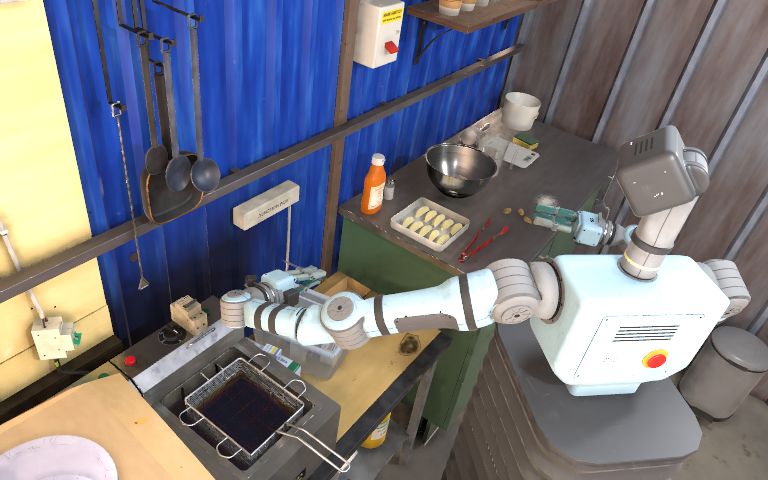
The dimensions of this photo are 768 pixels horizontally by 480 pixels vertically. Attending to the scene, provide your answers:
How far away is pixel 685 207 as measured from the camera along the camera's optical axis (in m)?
0.89

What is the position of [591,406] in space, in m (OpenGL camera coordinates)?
(0.380, -0.305, -1.053)

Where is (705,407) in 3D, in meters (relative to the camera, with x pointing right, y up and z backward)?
(1.432, -0.746, -2.558)

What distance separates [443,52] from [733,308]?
1411 mm

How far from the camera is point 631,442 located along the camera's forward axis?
100.1 cm

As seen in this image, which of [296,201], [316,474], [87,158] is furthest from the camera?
[296,201]

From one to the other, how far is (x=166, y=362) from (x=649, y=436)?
98.2cm

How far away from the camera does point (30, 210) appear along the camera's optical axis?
1042 mm

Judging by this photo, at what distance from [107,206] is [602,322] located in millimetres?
996

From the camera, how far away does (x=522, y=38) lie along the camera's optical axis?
2.63 metres

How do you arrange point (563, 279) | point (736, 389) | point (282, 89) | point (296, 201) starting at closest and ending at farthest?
point (563, 279)
point (282, 89)
point (296, 201)
point (736, 389)

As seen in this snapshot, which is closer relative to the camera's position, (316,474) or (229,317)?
(229,317)

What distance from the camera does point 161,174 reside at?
46.33 inches

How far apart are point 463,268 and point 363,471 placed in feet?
2.58

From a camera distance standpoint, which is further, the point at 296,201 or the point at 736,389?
the point at 736,389

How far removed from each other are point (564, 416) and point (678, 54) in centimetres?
187.2

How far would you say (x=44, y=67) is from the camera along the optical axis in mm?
950

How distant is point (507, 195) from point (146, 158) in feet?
4.59

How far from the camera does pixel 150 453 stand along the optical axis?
1.04 metres

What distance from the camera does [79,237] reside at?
1.16m

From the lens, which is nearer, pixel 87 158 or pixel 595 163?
pixel 87 158

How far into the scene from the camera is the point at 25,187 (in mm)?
1015

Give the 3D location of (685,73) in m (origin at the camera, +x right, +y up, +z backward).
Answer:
(1.211, 0.669, -2.307)
